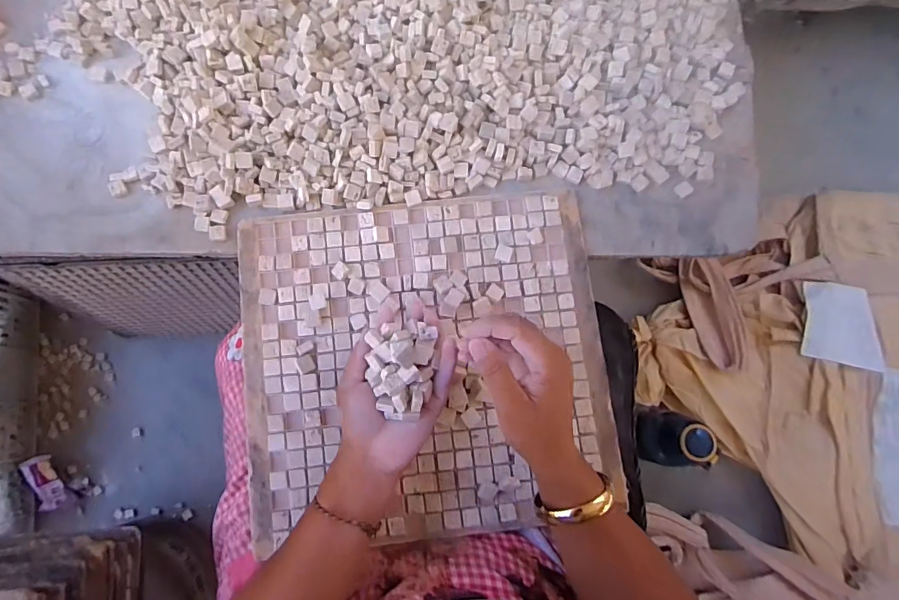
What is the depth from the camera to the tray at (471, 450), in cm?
46.8
